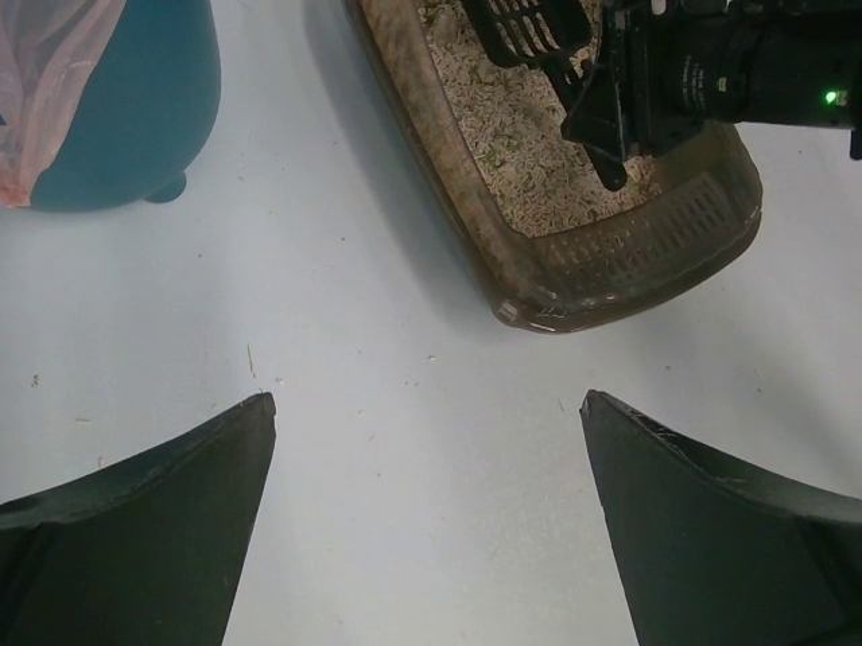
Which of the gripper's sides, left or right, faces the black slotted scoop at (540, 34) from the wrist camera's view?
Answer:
right
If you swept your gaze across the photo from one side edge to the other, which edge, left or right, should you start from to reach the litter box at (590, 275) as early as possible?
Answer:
right
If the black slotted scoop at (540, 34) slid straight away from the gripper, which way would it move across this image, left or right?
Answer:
right
